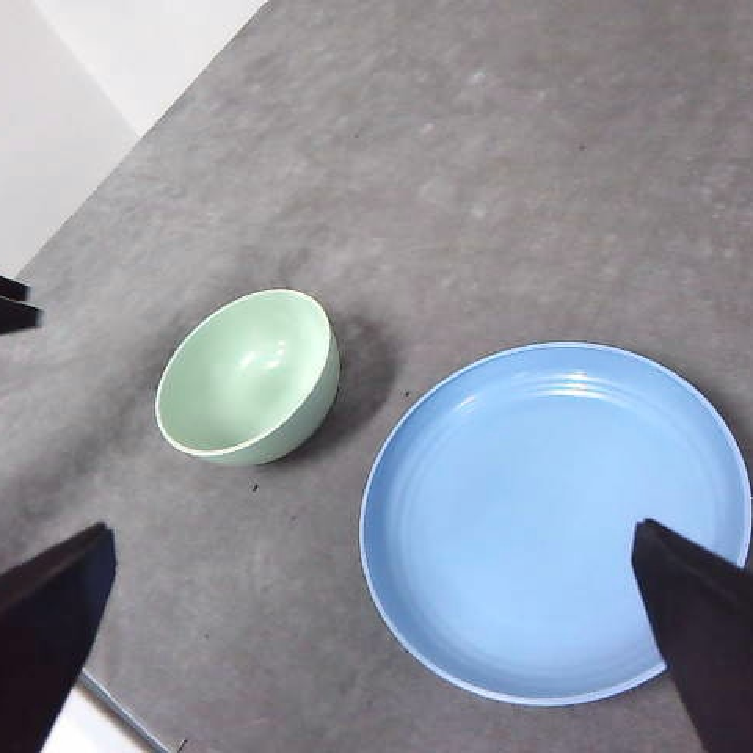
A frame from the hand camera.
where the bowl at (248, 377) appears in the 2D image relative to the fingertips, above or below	above
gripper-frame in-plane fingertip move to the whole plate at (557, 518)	right by 9.8 cm / down by 13.6 cm
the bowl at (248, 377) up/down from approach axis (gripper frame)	down by 12.8 cm
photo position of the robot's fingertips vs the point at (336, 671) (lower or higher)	higher
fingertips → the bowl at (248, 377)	43.5 cm
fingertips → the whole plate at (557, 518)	27.6 cm
